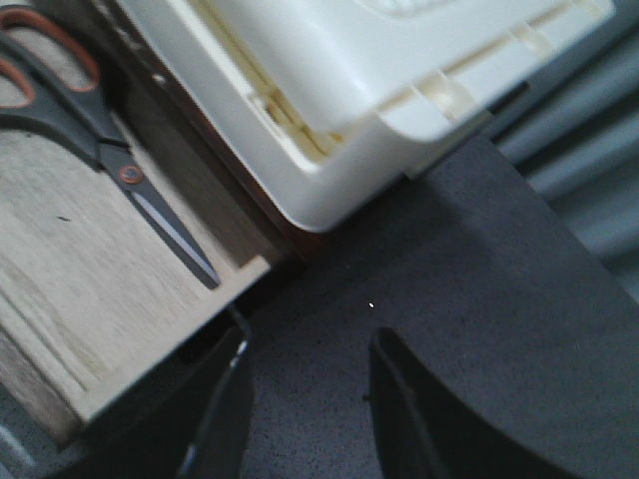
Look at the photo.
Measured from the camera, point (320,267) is 45.4 cm away.
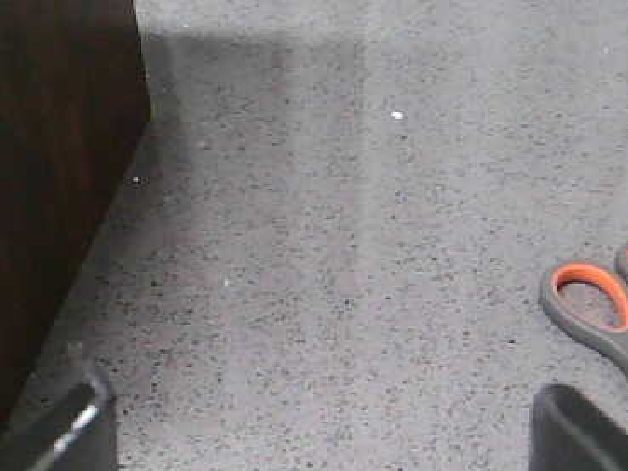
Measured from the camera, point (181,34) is 57.6 cm away.
